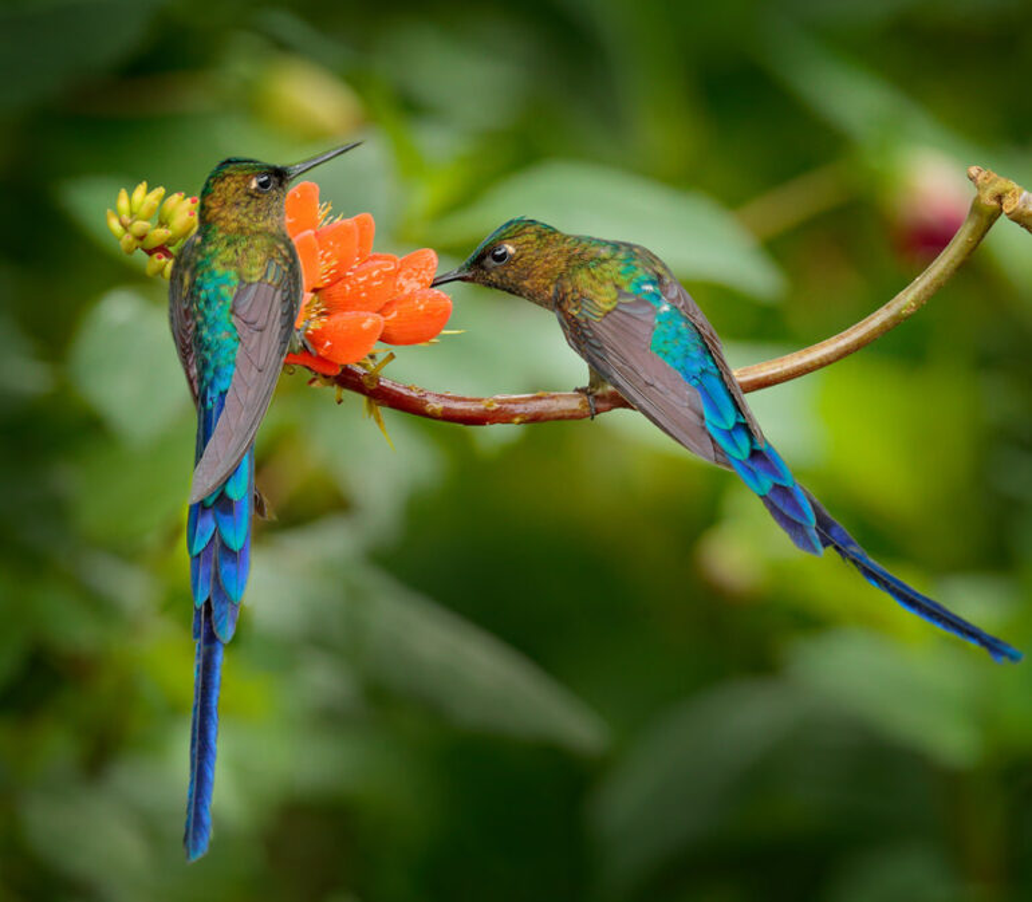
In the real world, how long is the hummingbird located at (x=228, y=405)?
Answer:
17cm
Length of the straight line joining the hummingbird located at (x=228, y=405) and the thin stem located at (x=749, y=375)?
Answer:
13cm
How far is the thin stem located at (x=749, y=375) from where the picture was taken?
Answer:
49cm
